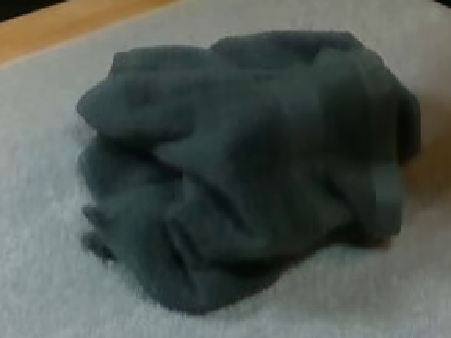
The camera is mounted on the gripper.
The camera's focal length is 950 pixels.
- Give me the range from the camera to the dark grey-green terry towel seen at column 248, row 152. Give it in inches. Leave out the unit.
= 21.2
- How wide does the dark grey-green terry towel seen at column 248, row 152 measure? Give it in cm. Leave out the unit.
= 20.9
